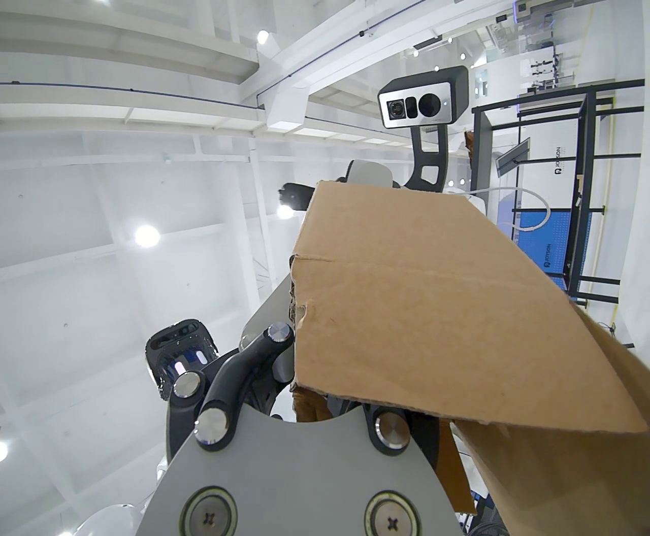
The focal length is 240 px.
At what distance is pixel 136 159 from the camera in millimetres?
3126

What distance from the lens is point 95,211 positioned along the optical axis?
3008mm

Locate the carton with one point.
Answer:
(430, 314)

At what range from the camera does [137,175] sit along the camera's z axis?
3168 millimetres

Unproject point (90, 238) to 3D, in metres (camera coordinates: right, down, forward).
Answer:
(-2.690, -0.326, 3.027)

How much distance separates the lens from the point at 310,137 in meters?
4.368

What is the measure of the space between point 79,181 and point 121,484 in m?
4.414

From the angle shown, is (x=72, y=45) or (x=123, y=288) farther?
(x=123, y=288)

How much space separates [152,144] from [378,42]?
3.196 meters

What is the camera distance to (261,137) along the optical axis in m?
3.858

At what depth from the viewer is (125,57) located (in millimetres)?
2705

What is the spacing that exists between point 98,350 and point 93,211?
1836mm

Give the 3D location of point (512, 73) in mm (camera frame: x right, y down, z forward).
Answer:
(3209, -2984, 3392)

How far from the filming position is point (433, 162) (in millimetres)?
228

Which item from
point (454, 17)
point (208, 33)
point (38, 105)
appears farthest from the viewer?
point (208, 33)

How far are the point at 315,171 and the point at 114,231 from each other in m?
3.188

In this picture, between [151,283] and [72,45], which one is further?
[151,283]

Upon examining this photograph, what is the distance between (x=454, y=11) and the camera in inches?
97.78
